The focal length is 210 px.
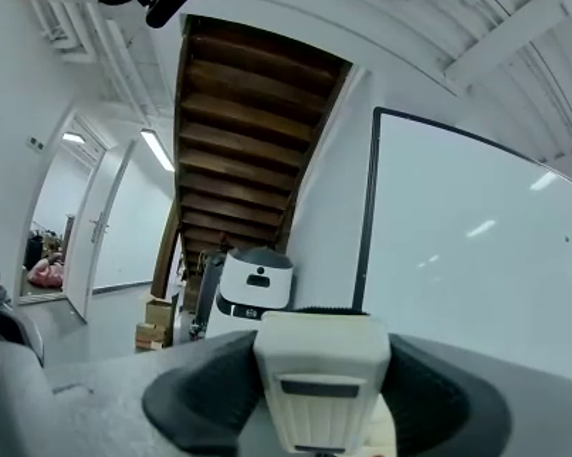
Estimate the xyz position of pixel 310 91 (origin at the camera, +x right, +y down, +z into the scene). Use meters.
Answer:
(0.170, -1.156, 1.616)

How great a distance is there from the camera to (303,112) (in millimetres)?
1716

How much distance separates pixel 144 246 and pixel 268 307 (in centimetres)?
373.6

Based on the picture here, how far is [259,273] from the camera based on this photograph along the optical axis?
152.1 cm

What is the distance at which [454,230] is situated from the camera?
41.2cm

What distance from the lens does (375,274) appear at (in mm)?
415

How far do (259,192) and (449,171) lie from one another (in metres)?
2.029

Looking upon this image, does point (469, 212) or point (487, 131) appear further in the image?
point (487, 131)

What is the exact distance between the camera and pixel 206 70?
4.777ft

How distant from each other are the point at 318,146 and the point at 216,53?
1.240 meters

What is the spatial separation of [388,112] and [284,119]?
1.451 m

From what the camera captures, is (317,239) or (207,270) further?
(207,270)

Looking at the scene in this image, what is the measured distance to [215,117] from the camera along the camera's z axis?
1.769m

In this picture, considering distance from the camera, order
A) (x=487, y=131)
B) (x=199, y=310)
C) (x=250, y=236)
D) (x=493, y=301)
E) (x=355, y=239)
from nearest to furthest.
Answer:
(x=493, y=301) → (x=355, y=239) → (x=487, y=131) → (x=199, y=310) → (x=250, y=236)

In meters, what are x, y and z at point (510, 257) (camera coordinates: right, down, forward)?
(0.580, 0.080, 0.374)

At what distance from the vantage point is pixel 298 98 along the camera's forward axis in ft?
5.224

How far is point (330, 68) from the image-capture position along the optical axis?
1.415m
